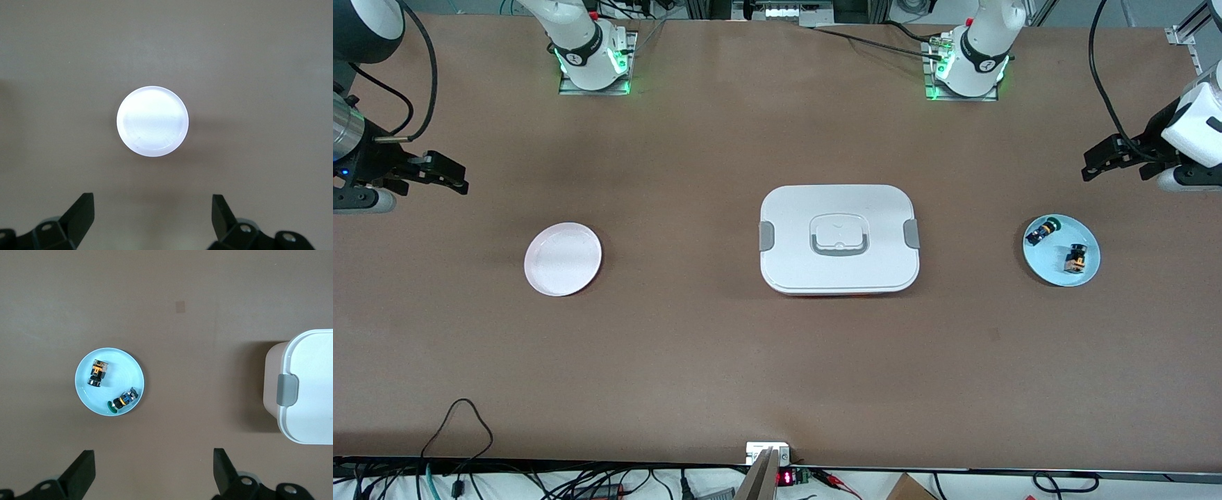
Input: distance left right from fingers to the green cap located at [111, 407], in centimetres? Answer in a sentence.
Output: The side-to-side move that centers the gripper on the green cap located at [111, 407] is 13.9 centimetres to the left.
Input: remaining gripper advance to the orange switch located at [97, 373], in centimetres? Answer in a sentence.
Output: The fingertips would come level with the orange switch located at [97, 373] after a forward move of 35.6 centimetres.
Input: Determine whether the white lidded box located at [307, 386] is within 20 centimetres of the end-effector fingertips.
Output: No
Input: Is the orange switch located at [97, 373] on the gripper's right or left side? Answer in a sentence.
Output: The side of the gripper that the orange switch located at [97, 373] is on is the left.
Input: How far vertically does the light blue plate located at [118, 366] sit from the gripper's forward line, in the gripper's own frame, in centimetres? Answer in a sentence.
Output: In the tool frame, the light blue plate located at [118, 366]'s up/down displacement from the approach line is 5.8 centimetres up.
